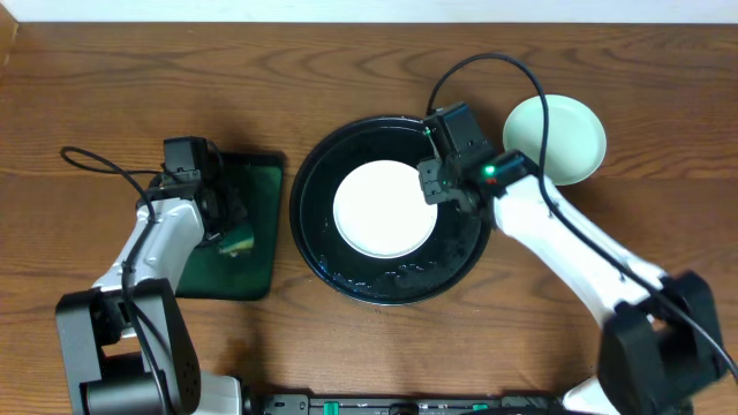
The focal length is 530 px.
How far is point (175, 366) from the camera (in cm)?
44.6
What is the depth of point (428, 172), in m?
0.763
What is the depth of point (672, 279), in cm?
44.2
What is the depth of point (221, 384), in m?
0.651
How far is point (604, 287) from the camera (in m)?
0.456
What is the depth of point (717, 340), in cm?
44.8
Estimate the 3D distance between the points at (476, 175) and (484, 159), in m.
0.060
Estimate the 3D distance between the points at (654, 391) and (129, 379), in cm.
44.5
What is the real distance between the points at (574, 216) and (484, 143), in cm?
16.2
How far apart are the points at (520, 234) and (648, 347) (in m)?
0.173
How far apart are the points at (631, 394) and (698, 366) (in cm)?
6.3
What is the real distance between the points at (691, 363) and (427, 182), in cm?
40.5
